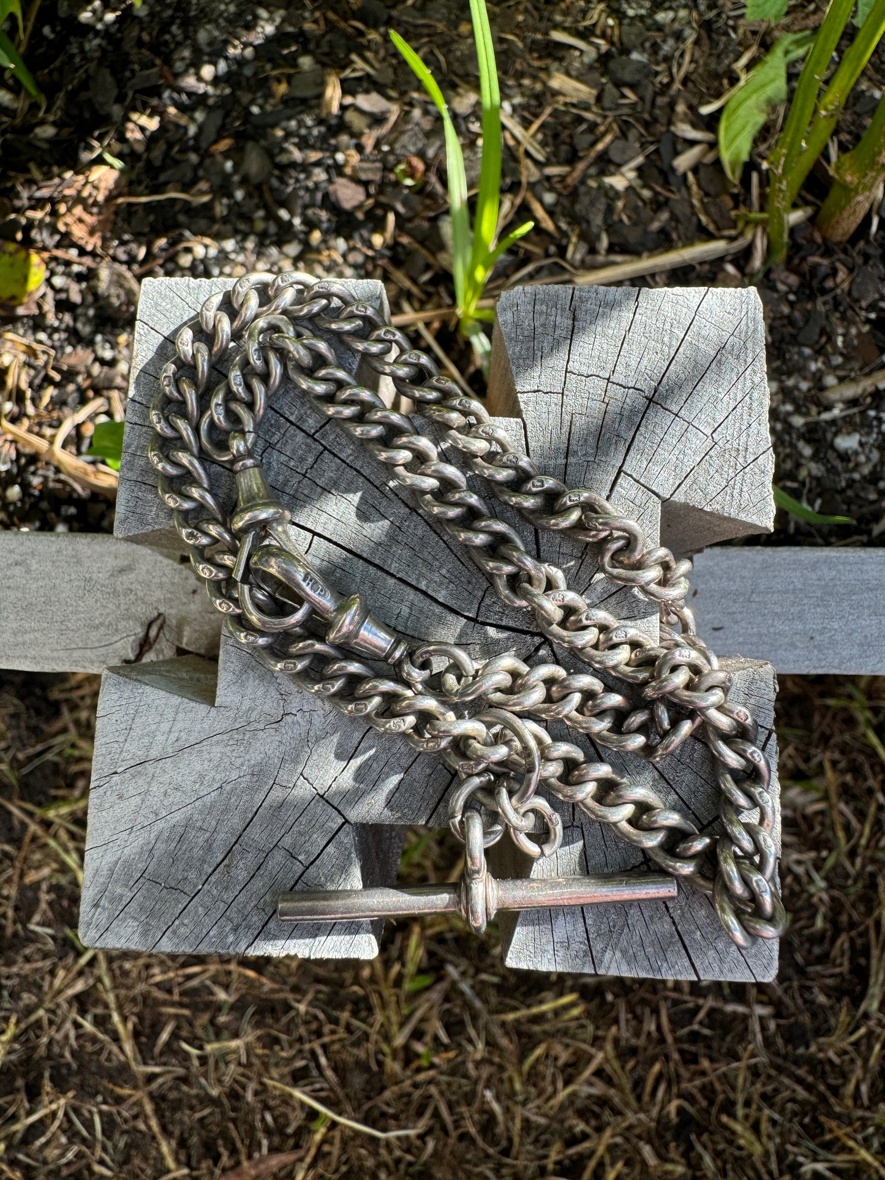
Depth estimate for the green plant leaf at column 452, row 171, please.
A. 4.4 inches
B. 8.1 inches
B.
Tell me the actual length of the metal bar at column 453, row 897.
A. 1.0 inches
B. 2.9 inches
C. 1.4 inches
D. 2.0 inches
D.
